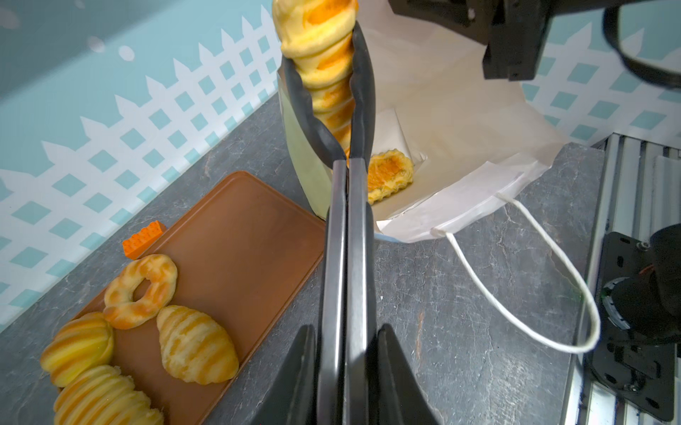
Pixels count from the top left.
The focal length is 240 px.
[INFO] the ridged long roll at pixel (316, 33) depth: 0.12 m
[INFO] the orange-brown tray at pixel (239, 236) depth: 0.42 m
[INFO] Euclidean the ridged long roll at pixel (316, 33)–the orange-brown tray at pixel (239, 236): 0.37 m
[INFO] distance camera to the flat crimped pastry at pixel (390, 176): 0.36 m
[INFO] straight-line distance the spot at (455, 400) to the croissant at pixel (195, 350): 0.31 m
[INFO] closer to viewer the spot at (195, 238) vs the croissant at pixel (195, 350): the croissant at pixel (195, 350)
